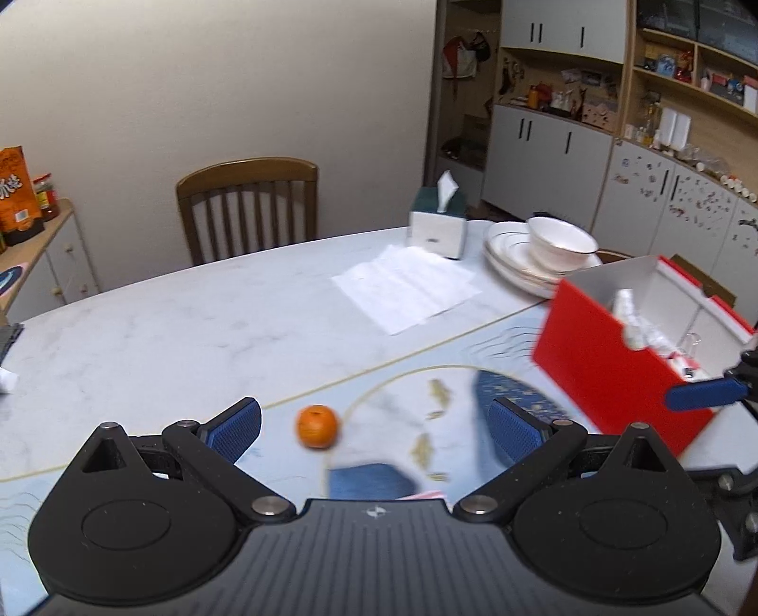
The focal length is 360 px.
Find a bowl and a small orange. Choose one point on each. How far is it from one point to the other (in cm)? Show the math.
Bowl: at (544, 256), depth ≈ 46.0 cm
Small orange: at (317, 425), depth ≈ 27.1 cm
Gap in the image plane ≈ 33.4 cm
Depth gap = 46.0 - 27.1 = 18.9 cm
Distance = √(gap in the image plane² + depth gap²) = √(33.4² + 18.9²) = 38.4 cm
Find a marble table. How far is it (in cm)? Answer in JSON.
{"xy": [166, 332], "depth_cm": 38.4}
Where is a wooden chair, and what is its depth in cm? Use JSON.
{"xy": [246, 209], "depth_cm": 109.0}
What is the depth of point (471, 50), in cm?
232.3
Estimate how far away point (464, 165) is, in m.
2.714
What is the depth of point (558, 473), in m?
0.073
